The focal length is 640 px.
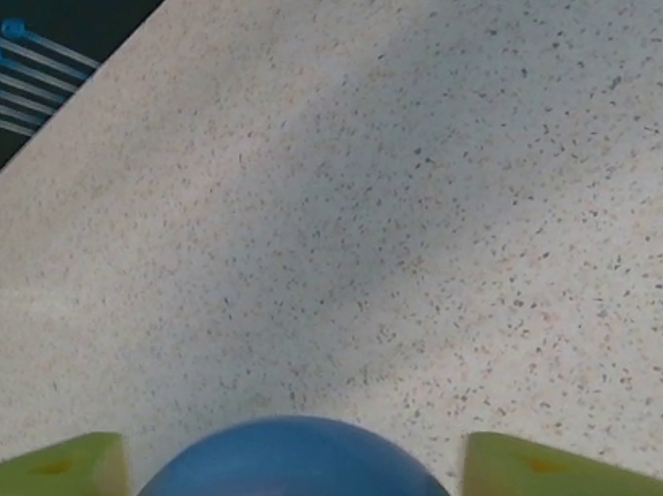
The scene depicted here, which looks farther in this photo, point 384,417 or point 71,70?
point 71,70

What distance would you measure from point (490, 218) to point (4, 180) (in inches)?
20.24

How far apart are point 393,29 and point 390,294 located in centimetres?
16.6

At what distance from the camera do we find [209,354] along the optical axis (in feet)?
1.47

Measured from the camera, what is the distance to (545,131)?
339 millimetres

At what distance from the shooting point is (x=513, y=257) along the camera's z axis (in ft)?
1.12

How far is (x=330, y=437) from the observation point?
0.271ft

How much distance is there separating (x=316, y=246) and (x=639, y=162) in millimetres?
189

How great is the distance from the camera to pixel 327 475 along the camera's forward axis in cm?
7.8

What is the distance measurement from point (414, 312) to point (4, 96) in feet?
1.42

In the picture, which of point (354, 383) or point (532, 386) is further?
point (354, 383)

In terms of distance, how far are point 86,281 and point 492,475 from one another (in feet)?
1.66

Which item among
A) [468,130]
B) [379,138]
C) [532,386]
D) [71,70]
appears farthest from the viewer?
[71,70]

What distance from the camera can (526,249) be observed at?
33.8cm

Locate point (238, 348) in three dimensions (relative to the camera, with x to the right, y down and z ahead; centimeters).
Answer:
(-6.4, 6.9, 43.4)

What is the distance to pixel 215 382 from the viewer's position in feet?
1.45

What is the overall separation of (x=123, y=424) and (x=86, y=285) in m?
0.13

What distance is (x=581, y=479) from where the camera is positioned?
77 mm

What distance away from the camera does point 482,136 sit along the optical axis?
14.08 inches

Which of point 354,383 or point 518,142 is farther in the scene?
point 354,383

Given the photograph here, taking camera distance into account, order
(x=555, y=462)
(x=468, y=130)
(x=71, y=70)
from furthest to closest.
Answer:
1. (x=71, y=70)
2. (x=468, y=130)
3. (x=555, y=462)

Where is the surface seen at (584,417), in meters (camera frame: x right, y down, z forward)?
(0.120, 0.081, 0.313)

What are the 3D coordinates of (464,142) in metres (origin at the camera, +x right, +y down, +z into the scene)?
(0.075, -0.060, 0.363)
